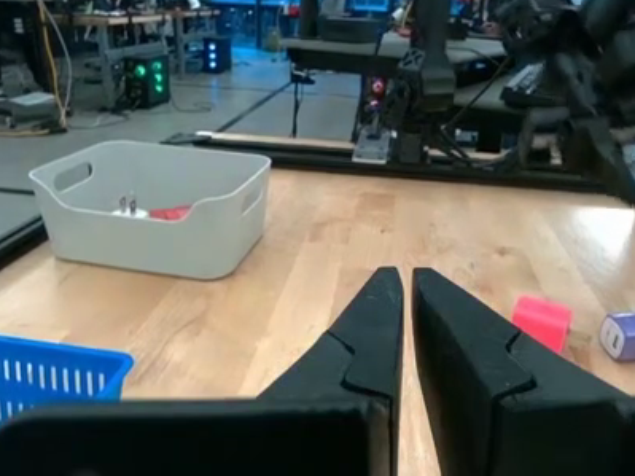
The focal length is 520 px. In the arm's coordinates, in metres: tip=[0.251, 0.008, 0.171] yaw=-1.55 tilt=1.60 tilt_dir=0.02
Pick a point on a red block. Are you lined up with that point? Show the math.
Red block: at (540, 317)
Spot straight below the gripper: below the image
Error right in the image ≈ 0.143 m
Error up in the image ≈ 0.254 m
Image right, in the arm's axes = (cos(yaw), sin(yaw)) = (cos(-1.55), sin(-1.55)) = (0.021, -1.000)
Image up, in the arm's axes = (-sin(yaw), cos(yaw)) = (1.000, 0.021)
Move = error right * image right + error up * image up = 0.143 * (0.021, -1.000) + 0.254 * (1.000, 0.021) = (0.257, -0.138) m
New position = tip + move = (0.251, 0.008) + (0.257, -0.138) = (0.508, -0.130) m
Distance to move = sqrt(0.257^2 + (-0.138)^2) = 0.292 m
Lined up (within 0.02 m)? 0.292 >= 0.02, so no
